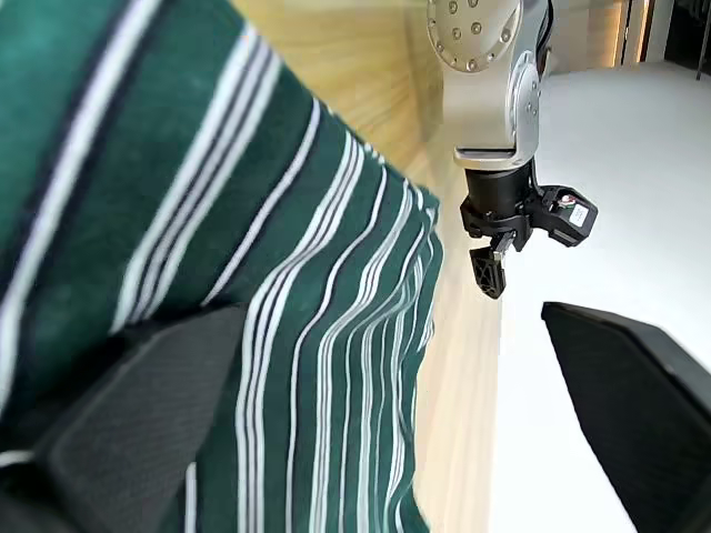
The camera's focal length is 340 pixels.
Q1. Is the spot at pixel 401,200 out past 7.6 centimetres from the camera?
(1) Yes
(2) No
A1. 1

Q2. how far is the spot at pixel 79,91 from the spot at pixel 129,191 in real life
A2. 2.0 centimetres

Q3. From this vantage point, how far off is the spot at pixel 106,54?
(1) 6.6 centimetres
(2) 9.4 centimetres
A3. 1

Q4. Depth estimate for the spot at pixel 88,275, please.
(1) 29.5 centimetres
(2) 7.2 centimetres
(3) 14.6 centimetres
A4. 2

